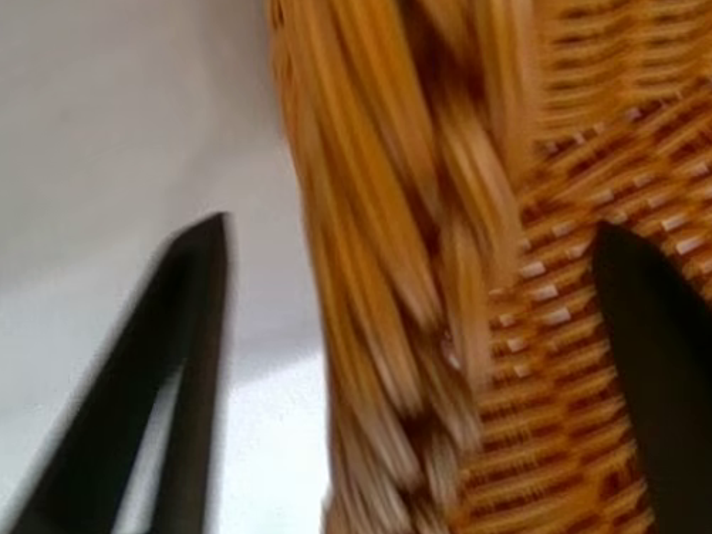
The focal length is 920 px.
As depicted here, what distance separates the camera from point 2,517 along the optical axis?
21.4 cm

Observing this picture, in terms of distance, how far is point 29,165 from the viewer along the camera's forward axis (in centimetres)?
15.1

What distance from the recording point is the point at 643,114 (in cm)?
20.1

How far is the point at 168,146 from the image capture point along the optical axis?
16.1cm

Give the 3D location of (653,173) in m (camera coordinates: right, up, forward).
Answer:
(0.063, 0.020, 0.196)

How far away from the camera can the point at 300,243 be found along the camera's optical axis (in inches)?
7.68

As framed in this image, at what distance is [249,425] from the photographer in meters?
0.236

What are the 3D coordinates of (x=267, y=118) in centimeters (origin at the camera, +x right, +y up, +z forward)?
(-1.6, 2.7, 16.8)

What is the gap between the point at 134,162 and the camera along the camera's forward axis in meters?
0.160

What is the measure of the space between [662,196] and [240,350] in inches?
3.90

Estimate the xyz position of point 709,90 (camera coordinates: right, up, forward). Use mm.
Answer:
(78, 39, 204)

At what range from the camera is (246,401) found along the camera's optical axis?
0.228m

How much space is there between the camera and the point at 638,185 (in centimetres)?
19.5
